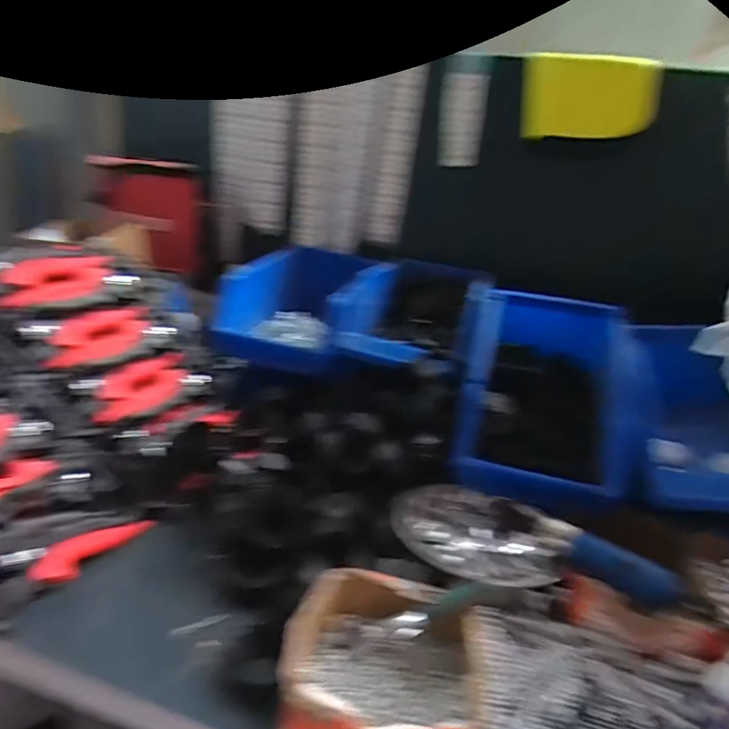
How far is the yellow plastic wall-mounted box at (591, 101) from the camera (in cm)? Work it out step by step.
Opposite edges: (522, 93), (660, 98)
True size ≈ 23.4 cm
Size in pixels = √((660 - 522)² + (98 - 93)²) = 138 px
Focal length ≈ 530 px
Distance = focal length · true size / size in pixels = 530 · 23.4 / 138 = 89.9 cm
